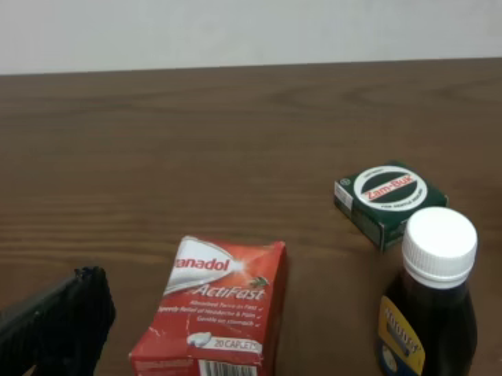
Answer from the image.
Prompt: The white cap - right of the hand or not?
Response: Yes

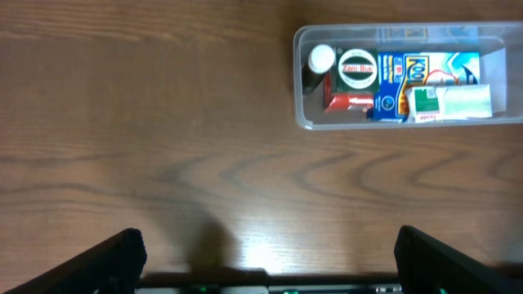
Prompt: The white packet - right of the hand or not?
Response: Yes

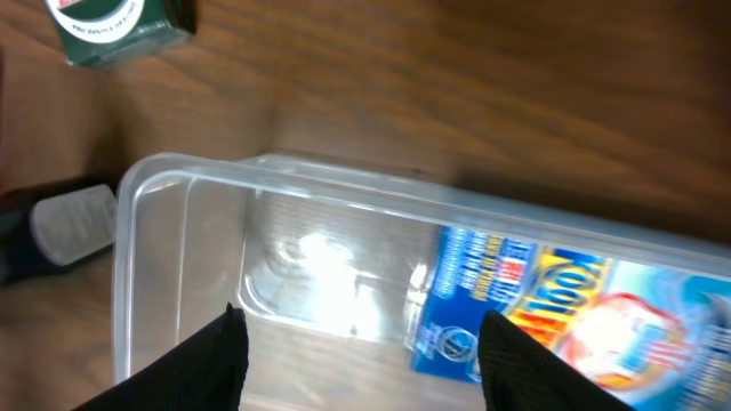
Prompt: The container at (288, 235) - right of the hand or not?
Response: No

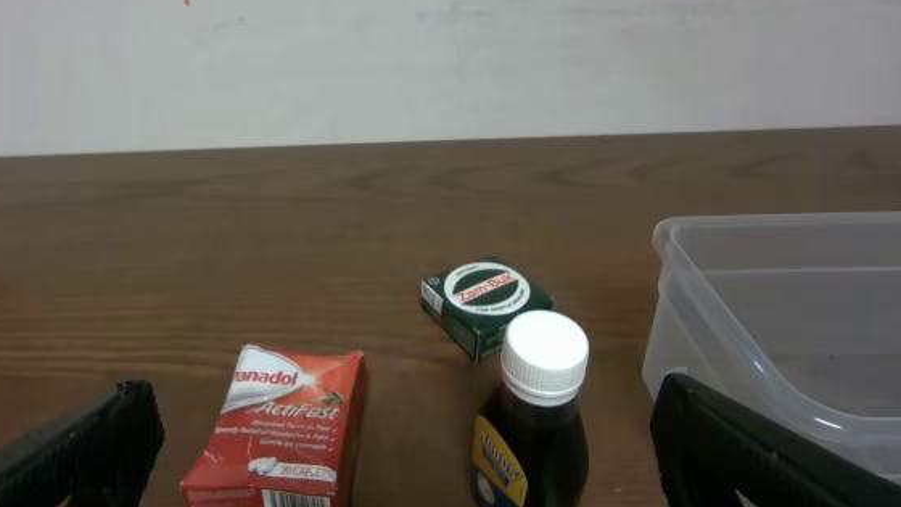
Prompt: The small green box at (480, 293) - right of the hand or not?
Response: Yes

